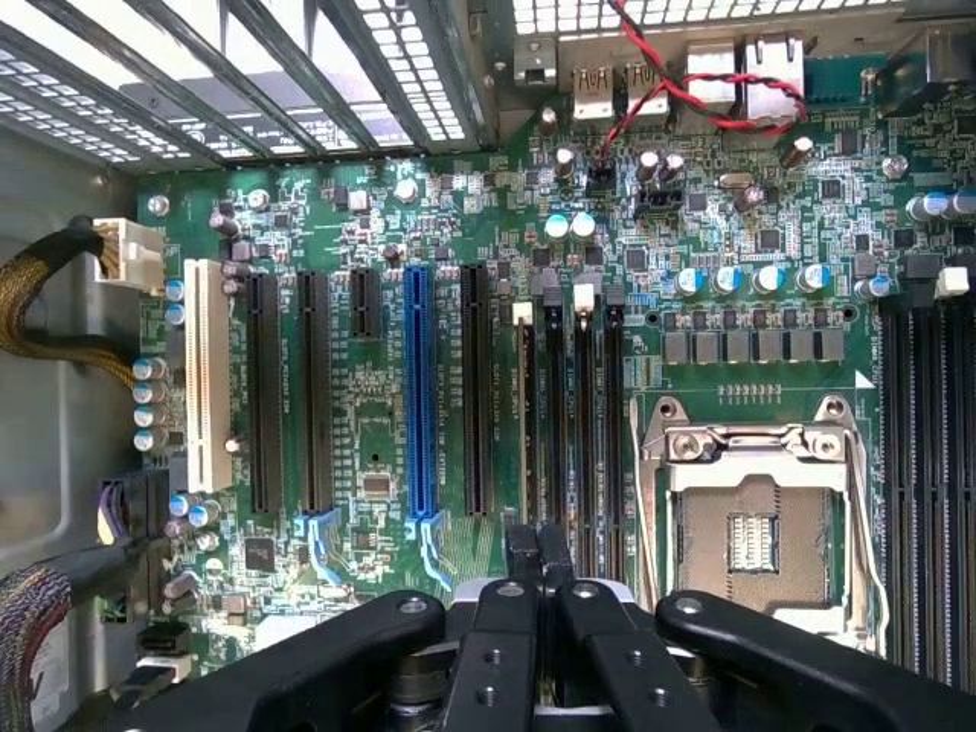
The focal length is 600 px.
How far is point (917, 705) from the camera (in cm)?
7.5
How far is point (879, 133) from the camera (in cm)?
20.4
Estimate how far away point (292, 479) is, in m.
0.228
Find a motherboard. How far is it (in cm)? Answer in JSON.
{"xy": [629, 346], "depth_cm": 21.4}
